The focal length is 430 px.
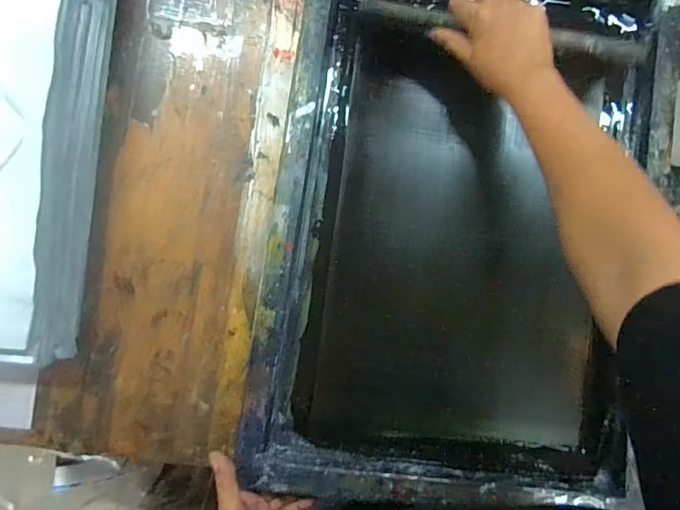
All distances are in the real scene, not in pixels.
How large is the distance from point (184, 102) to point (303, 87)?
176 mm

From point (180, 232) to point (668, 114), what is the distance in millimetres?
619

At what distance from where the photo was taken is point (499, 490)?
45.6 centimetres

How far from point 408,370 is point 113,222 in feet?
1.36

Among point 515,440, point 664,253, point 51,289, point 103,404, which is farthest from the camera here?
point 103,404

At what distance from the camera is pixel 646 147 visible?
0.47m

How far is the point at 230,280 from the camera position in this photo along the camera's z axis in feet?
1.92

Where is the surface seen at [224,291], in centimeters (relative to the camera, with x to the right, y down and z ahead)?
(-14.4, 4.6, 58.4)

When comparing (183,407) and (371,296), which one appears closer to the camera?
(371,296)

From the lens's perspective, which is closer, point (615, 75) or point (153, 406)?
point (615, 75)

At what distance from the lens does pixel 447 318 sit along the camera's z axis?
0.54 m

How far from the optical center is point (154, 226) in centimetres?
58.8

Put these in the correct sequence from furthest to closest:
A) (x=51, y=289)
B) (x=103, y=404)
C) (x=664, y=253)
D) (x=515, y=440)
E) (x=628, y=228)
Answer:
(x=103, y=404), (x=51, y=289), (x=515, y=440), (x=628, y=228), (x=664, y=253)

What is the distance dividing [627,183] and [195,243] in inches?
19.45

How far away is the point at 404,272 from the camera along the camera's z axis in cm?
53.7

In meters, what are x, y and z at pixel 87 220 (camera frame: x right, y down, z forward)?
(-0.308, -0.043, 0.584)

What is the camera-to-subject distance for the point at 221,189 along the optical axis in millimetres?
579

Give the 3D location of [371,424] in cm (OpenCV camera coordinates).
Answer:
(4.0, 19.7, 51.1)

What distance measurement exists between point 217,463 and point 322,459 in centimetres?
11.1

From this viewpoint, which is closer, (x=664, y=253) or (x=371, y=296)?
(x=664, y=253)

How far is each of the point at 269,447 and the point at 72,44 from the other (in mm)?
497

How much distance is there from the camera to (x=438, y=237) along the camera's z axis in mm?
537

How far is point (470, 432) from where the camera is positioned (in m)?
0.50
